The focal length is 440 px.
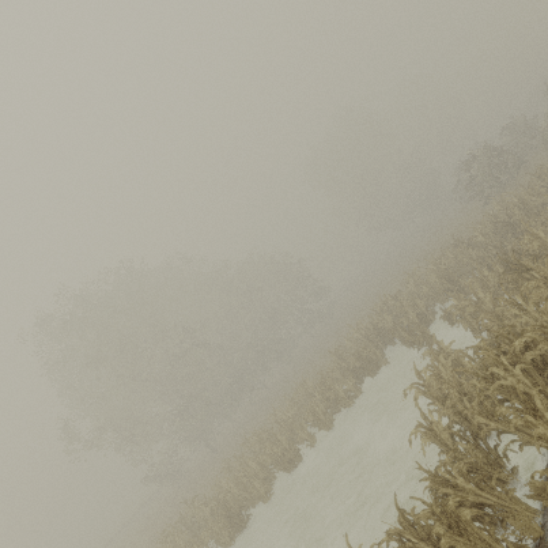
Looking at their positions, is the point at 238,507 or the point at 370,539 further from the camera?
the point at 238,507

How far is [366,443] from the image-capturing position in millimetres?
14961

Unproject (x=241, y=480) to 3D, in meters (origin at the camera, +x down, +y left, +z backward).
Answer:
(8.60, 1.35, -17.18)

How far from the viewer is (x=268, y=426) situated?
88.7 ft

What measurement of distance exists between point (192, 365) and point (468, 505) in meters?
26.3

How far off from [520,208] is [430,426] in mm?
11935

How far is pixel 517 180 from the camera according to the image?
28.7m

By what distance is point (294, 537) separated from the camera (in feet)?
43.1

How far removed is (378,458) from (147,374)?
2207cm

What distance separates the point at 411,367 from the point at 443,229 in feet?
74.2

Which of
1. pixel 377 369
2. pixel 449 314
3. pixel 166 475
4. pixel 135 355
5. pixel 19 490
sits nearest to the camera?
pixel 449 314

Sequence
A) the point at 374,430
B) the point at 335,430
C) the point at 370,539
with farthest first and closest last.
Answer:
the point at 335,430 > the point at 374,430 > the point at 370,539

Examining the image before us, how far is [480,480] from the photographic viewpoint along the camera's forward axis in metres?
7.25

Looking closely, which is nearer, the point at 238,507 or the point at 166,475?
the point at 238,507

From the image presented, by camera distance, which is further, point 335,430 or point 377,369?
point 377,369

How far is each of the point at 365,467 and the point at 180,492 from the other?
23.5 m

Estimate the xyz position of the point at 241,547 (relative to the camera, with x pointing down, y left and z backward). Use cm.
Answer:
(1051, 125, -1562)
